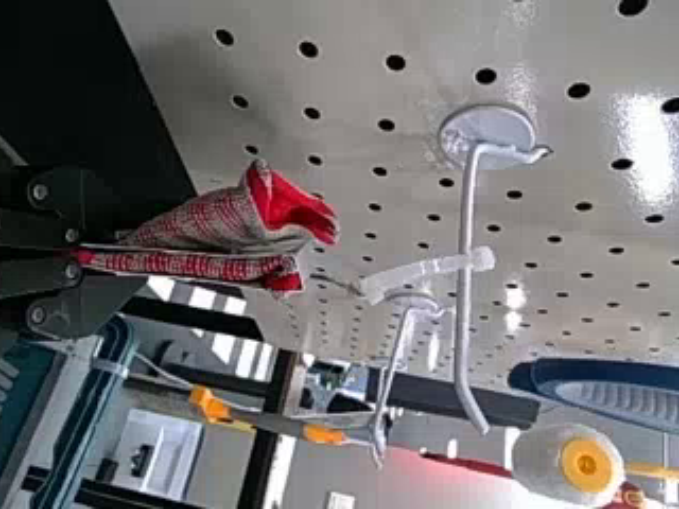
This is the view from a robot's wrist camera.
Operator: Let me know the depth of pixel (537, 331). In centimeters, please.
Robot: 32.9 cm
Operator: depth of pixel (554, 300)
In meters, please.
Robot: 0.277 m
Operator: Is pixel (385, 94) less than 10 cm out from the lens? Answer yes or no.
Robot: no
